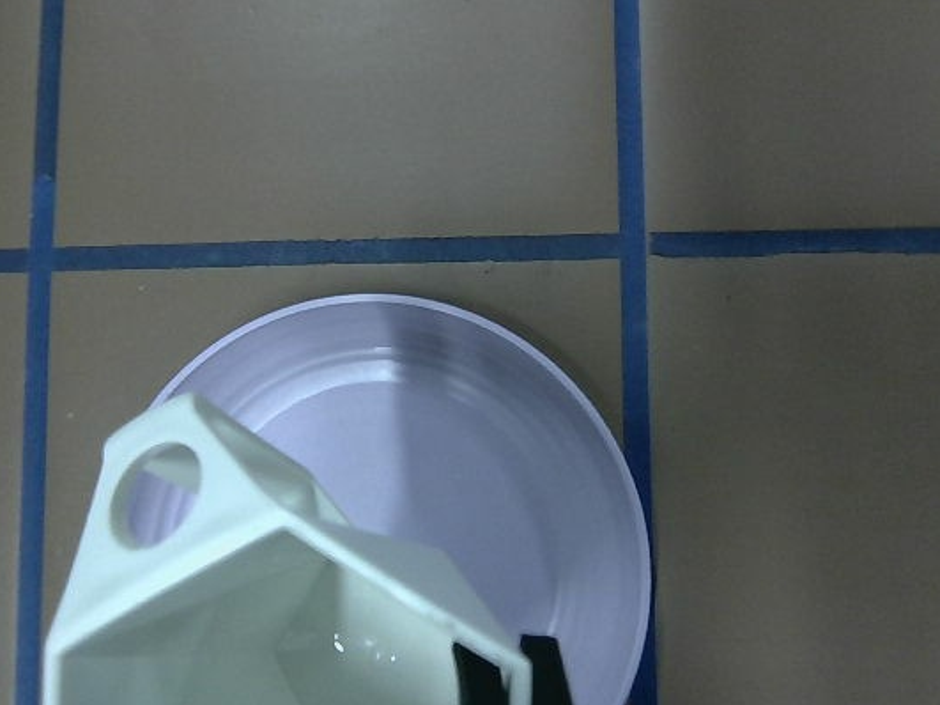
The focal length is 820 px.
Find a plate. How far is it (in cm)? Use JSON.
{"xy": [450, 438], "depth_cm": 31.0}
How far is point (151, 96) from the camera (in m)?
0.331
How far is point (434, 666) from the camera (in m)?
0.198
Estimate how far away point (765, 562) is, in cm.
30.5
